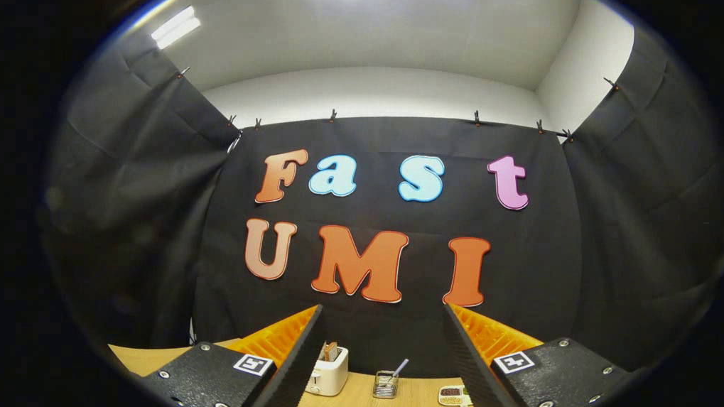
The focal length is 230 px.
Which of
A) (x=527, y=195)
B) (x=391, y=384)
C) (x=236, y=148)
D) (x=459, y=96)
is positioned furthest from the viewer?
(x=459, y=96)

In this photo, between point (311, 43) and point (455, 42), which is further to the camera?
point (311, 43)

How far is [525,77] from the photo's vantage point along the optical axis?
175.7 centimetres

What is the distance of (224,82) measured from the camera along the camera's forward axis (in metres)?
2.586

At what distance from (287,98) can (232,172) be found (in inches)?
55.82

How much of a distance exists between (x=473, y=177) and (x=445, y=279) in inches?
19.51

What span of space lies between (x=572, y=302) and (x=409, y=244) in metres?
0.774

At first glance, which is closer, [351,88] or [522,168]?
[522,168]

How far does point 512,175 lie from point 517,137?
0.293 m

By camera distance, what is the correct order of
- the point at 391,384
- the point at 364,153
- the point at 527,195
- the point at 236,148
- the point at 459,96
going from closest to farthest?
the point at 391,384 < the point at 527,195 < the point at 364,153 < the point at 236,148 < the point at 459,96

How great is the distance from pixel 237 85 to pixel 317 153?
2.795 metres

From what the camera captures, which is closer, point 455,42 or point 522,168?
point 522,168

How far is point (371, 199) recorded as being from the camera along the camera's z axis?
962 mm

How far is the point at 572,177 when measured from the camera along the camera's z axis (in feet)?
2.622

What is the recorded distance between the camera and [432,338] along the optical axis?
2.216 ft

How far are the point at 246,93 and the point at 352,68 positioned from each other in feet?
4.631

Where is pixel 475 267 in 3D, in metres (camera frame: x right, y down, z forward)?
(0.409, 0.267, 0.746)

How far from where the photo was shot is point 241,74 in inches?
97.37

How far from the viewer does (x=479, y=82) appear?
1996 millimetres

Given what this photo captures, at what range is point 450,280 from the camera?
0.748m

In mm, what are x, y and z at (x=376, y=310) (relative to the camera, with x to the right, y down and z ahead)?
(44, 445, 768)

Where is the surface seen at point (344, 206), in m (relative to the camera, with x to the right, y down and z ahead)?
(-0.076, 0.013, 0.984)

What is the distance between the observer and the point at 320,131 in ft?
4.178
